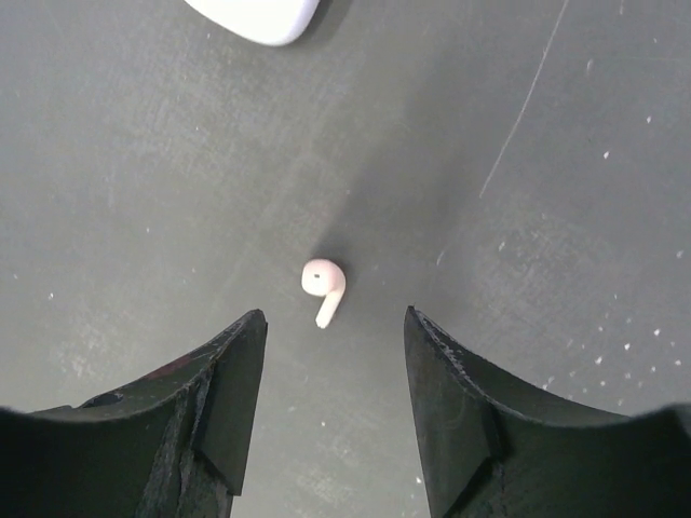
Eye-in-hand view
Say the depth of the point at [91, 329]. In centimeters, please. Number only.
21.9
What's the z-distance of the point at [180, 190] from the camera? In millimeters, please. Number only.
185
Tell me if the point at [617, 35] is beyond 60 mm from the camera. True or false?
true
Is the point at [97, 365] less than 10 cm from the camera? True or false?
false
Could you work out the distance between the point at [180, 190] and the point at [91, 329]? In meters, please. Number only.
0.096
